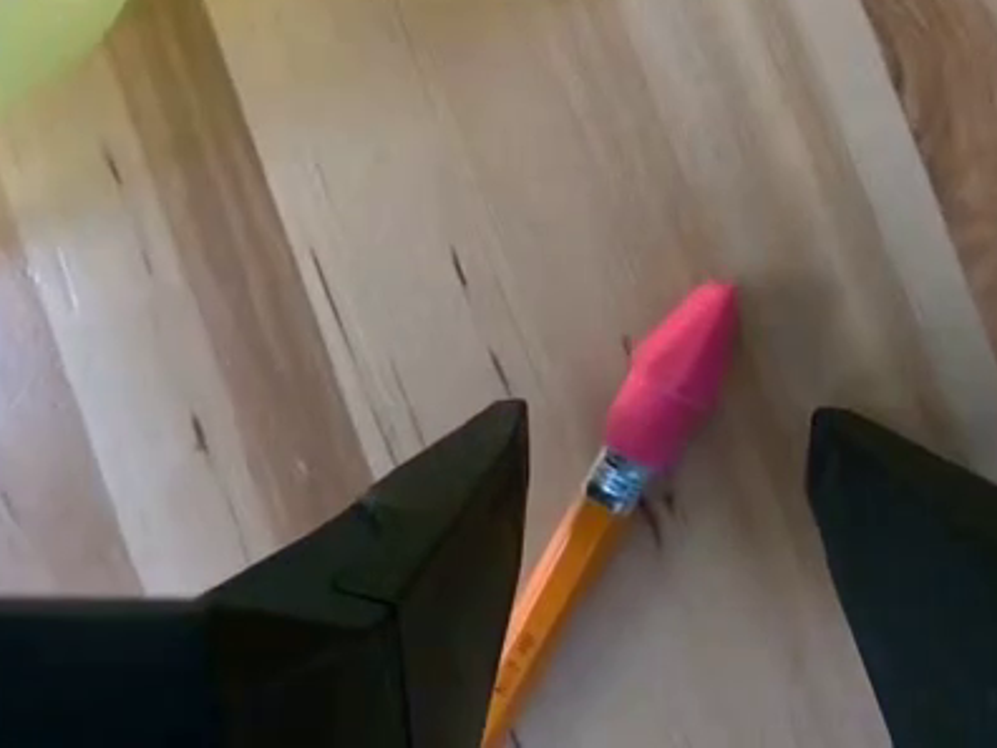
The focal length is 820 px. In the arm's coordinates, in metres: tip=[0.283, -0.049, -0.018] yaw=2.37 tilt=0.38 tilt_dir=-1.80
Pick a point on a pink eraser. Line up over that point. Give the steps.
Pink eraser: pixel (670, 376)
Going straight down, the gripper lands at: (688, 444)
Offset right in the image ≈ -0.001 m
Offset up in the image ≈ 0.010 m
Image right, in the arm's axes = (cos(yaw), sin(yaw)) = (cos(2.37), sin(2.37)) = (-0.717, 0.697)
Image up, in the arm's axes = (-sin(yaw), cos(yaw)) = (-0.697, -0.717)
Move = offset right × image right + offset up × image up = -0.001 × (-0.717, 0.697) + 0.010 × (-0.697, -0.717) = (-0.006, -0.008) m
New position = tip + move = (0.283, -0.049) + (-0.006, -0.008) = (0.277, -0.057) m
Length of the move = √((-0.006)² + (-0.008)²) = 0.010 m
Already lined up (within 0.02 m)? 0.010 < 0.02, so yes
